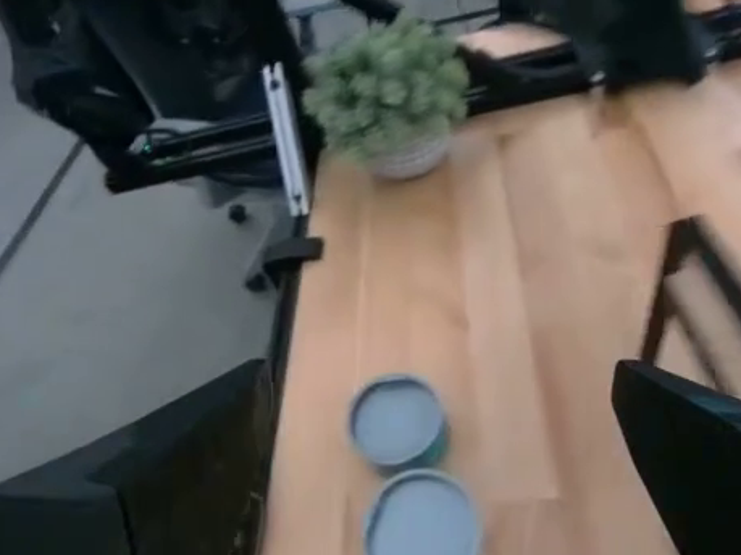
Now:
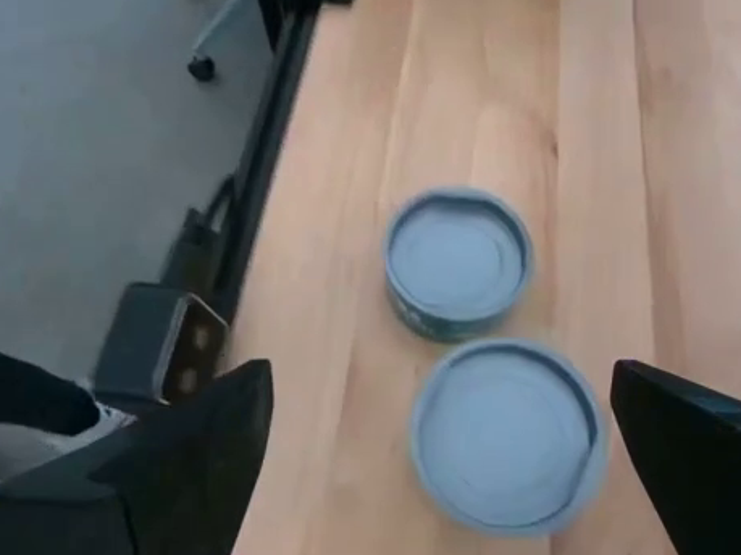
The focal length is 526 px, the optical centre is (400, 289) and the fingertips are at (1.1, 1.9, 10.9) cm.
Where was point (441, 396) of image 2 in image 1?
[381, 517]
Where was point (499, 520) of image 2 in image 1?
out of view
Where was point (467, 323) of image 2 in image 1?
[408, 464]
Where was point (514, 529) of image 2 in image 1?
out of view
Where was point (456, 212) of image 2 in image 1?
[391, 390]
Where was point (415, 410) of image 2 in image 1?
[364, 529]
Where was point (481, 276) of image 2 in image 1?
[414, 429]
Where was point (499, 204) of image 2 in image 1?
[414, 379]
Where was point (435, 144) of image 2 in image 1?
[383, 340]
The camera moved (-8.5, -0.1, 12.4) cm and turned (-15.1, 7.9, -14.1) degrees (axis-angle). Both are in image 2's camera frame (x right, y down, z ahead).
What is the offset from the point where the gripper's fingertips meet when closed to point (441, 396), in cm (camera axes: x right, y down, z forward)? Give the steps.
Match in image 1: (381, 517)
Lens distortion: small
With the camera's turn undone = (381, 517) rotated by (15.1, -7.9, 14.1) degrees = (276, 351)
Shift in x = 276 - 441 = -165 px
Pixels from centre = 276 - 400 = -124 px
Depth = (focal length * move right - pixels from centre * move ahead) / shift = (526 * (-8.5) - (-124) * 12.4) / (-165) = (-4471 - (-1537.6)) / (-165) = -2933.4 / (-165) = 17.8 cm
Right of the camera = (x - centre x) * depth / focal length = (441 - 400) * 17.8 / 526 = 1.4 cm
Down from the camera = (y - centre y) * depth / focal length = (396 - 289) * 17.8 / 526 = 3.6 cm
Offset = (right, down, depth) - fingertips = (1.4, 3.6, 17.8) - (1.1, 1.9, 10.9) = (0.3, 1.7, 6.9) cm
If I closed now, would that point be between the fingertips? no
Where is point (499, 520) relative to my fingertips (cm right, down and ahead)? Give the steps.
Match in image 1: out of view, so can't triangulate
Depth by eye: about 16.2 cm
Right of the camera = (x - centre x) * depth / focal length = (499 - 400) * 16.2 / 526 = 3.0 cm
Down from the camera = (y - centre y) * depth / focal length = (520 - 289) * 16.2 / 526 = 7.1 cm
Offset = (right, down, depth) - fingertips = (3.0, 7.1, 16.2) - (1.1, 1.9, 10.9) = (1.9, 5.2, 5.3) cm
If I closed now, would that point be between the fingertips? no
